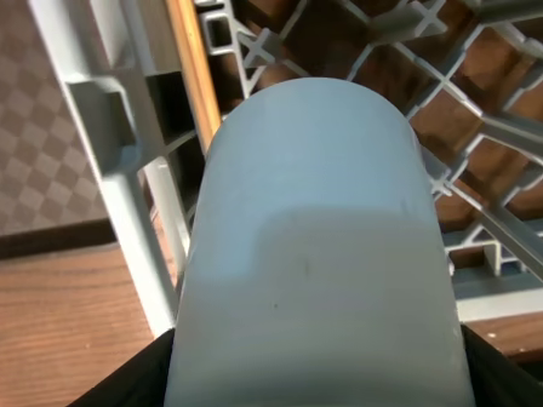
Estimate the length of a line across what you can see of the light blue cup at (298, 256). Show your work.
Real span ≈ 5.6 cm
Edges: (189, 256), (446, 256)
Apparent span = 446 - 189 = 257 px
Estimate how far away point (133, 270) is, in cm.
14.0
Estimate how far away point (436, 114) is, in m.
0.22
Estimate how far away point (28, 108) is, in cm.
21.3
